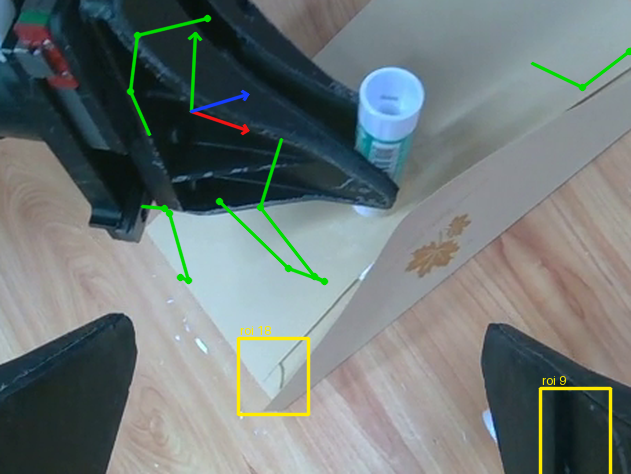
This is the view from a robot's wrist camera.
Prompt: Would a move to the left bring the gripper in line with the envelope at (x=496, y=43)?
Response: no

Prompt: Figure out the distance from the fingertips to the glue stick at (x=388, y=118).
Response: 72 mm

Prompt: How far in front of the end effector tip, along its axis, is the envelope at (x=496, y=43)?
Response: 140 mm

